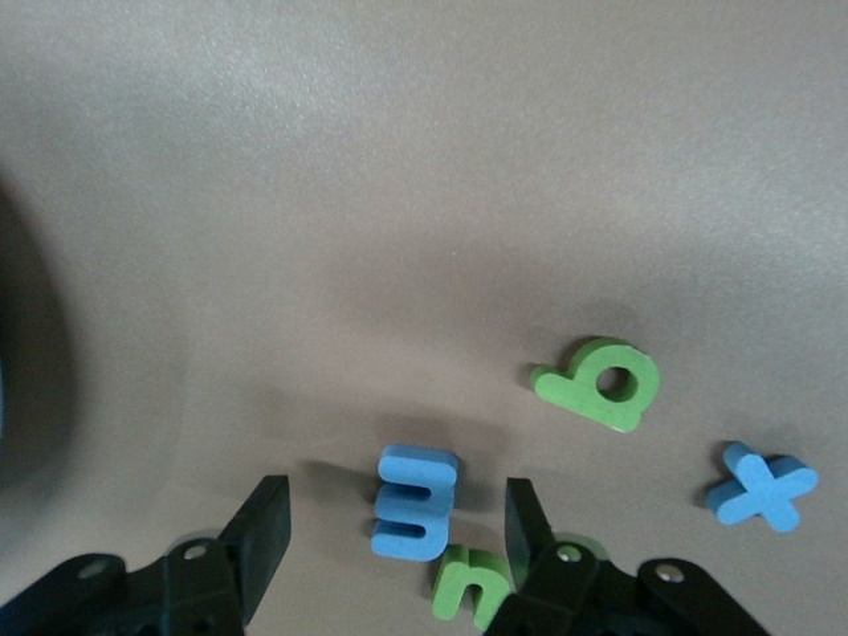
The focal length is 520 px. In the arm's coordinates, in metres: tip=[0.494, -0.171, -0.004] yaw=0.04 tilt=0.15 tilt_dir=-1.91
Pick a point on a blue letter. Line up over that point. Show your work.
Blue letter: pixel (418, 501)
Where the gripper would land: (396, 517)
Error right in the image ~ 0.007 m
Error up in the image ~ 0.008 m
Image right, in the arm's axes = (cos(yaw), sin(yaw)) = (cos(0.04), sin(0.04)) = (0.999, 0.040)
Image up, in the arm's axes = (-sin(yaw), cos(yaw)) = (-0.040, 0.999)
Move = error right * image right + error up * image up = 0.007 * (0.999, 0.040) + 0.008 * (-0.040, 0.999) = (0.007, 0.008) m
Goal = tip + move = (0.494, -0.171) + (0.007, 0.008) = (0.501, -0.163) m
Distance to move = sqrt(0.007**2 + 0.008**2) = 0.011 m
Lined up before moving (within 0.02 m)? 0.011 < 0.02, so yes
